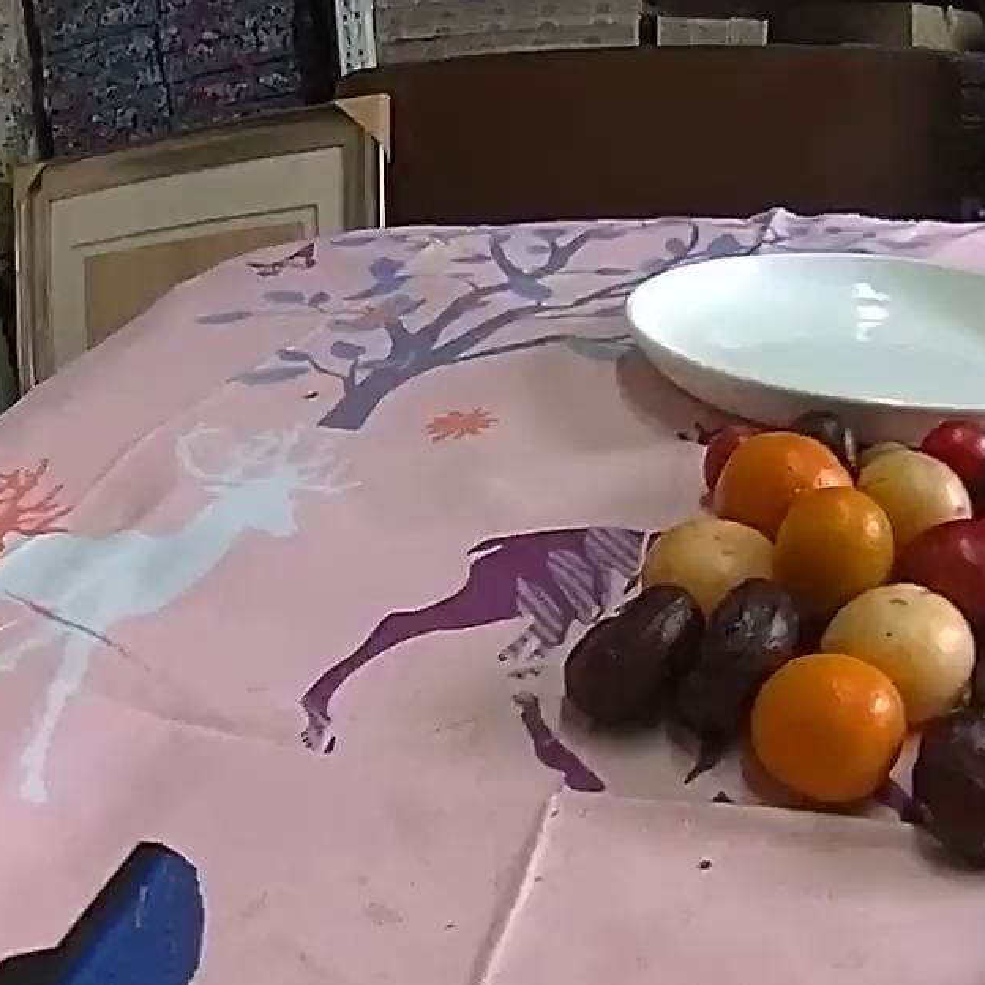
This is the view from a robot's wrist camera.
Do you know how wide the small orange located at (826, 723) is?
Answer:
4 cm.
